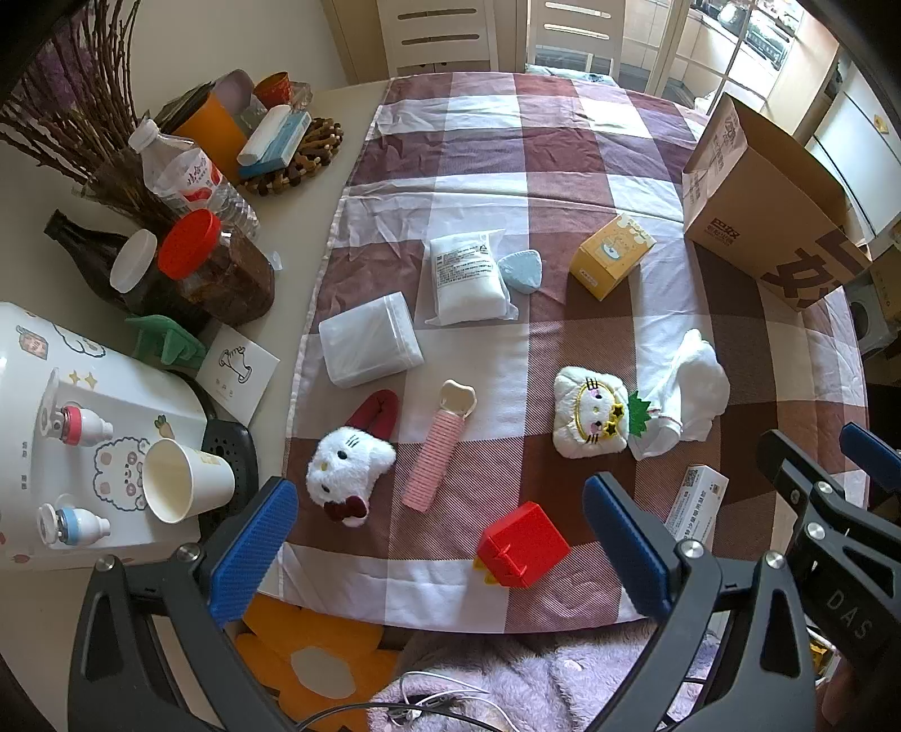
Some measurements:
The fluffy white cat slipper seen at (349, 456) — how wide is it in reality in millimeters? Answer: ~55 millimetres
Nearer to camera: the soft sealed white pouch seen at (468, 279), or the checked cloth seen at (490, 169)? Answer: the soft sealed white pouch
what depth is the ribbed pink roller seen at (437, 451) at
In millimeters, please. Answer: ~280 millimetres
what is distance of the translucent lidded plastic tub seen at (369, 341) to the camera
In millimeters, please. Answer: ~282 millimetres
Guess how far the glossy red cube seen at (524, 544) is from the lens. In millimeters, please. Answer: ~225 millimetres
